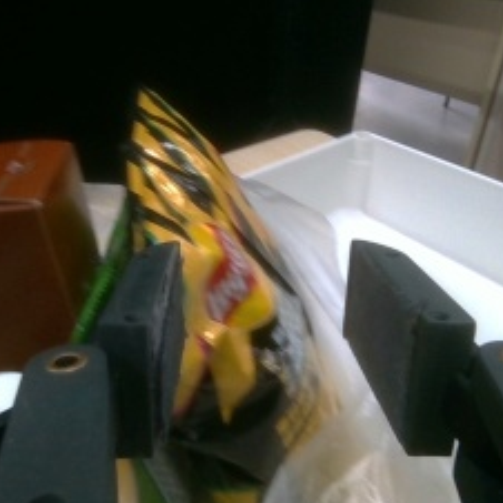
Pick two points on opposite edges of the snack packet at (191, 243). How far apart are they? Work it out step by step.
True size ≈ 18.0 cm
Endpoints: (139, 93), (272, 475)
Size in pixels = √((272 - 139)² + (475 - 93)²) = 404 px
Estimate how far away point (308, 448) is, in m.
0.20
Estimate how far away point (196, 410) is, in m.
0.16
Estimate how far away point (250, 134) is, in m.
1.63
